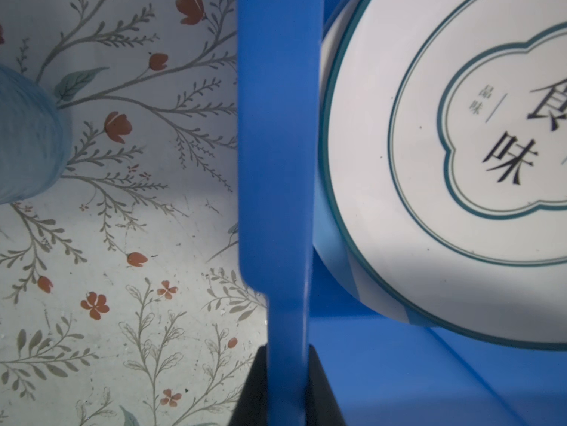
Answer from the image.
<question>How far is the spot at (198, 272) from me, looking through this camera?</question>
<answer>~0.166 meters.</answer>
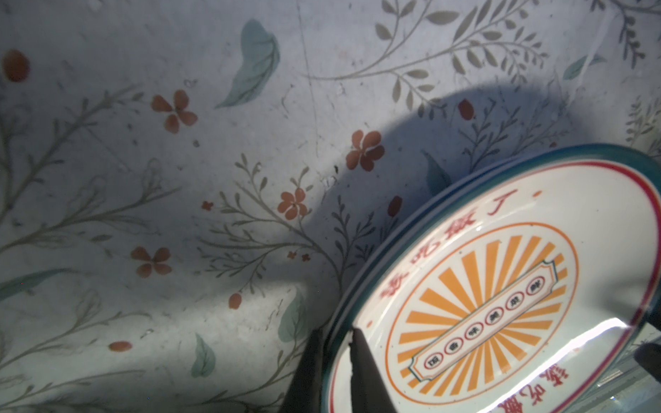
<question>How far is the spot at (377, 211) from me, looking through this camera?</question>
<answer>~0.110 meters.</answer>
